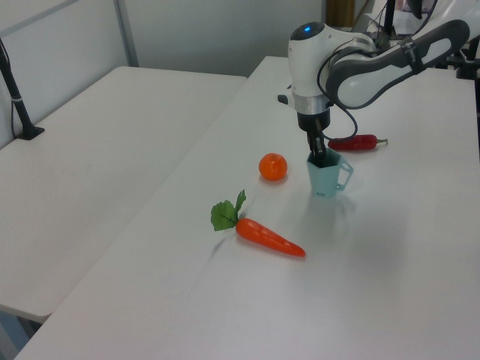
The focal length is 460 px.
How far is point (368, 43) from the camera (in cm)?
90.5
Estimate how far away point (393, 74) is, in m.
0.828
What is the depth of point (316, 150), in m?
1.041
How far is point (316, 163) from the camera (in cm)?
111.8
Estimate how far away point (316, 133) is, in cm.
103.5
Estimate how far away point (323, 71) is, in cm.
93.1
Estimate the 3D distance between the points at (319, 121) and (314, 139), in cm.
4.7
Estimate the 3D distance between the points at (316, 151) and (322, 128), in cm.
5.4
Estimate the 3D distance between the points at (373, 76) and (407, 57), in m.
0.064
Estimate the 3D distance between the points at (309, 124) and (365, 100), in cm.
18.7
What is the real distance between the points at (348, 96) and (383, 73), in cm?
7.3
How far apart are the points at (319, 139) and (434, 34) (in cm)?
34.2
